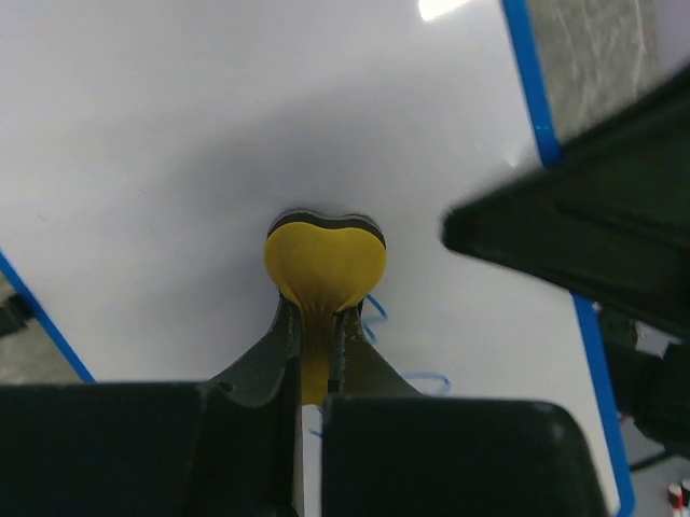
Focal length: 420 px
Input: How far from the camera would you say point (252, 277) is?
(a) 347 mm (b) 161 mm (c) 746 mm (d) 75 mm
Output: b
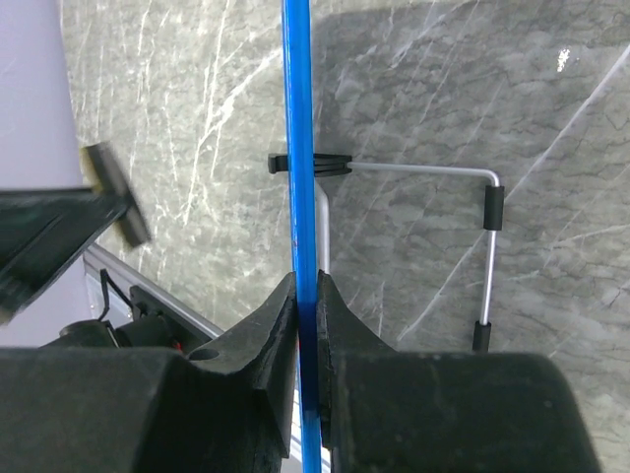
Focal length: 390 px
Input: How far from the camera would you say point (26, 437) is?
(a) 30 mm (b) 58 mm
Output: a
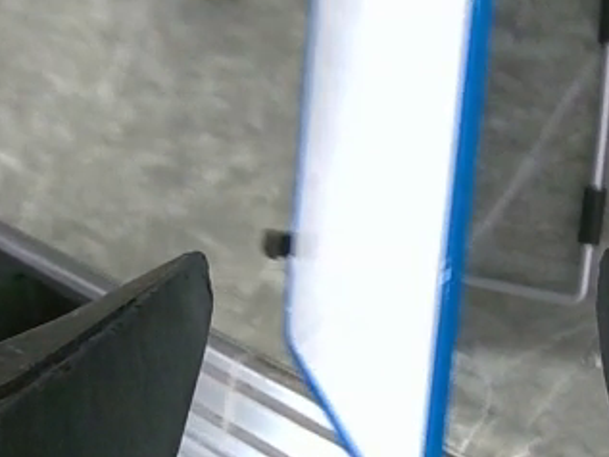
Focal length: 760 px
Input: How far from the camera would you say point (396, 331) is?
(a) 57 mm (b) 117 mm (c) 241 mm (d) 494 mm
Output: c
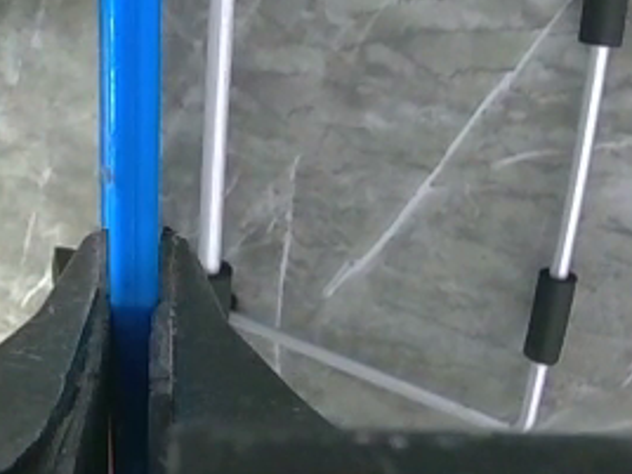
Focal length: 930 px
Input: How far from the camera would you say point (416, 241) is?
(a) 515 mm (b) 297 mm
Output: b
